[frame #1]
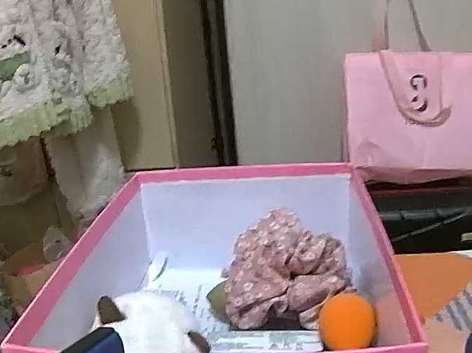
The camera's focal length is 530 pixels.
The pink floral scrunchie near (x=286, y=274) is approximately 0.094 m in width.
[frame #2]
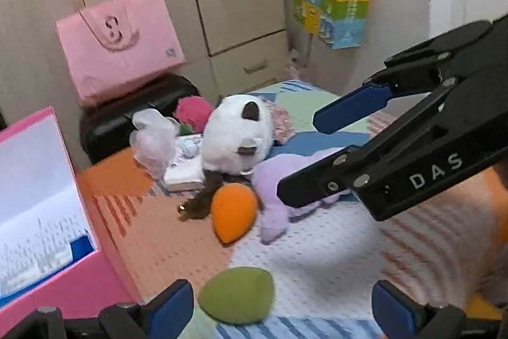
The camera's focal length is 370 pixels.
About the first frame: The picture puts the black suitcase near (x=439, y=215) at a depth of 0.994 m.
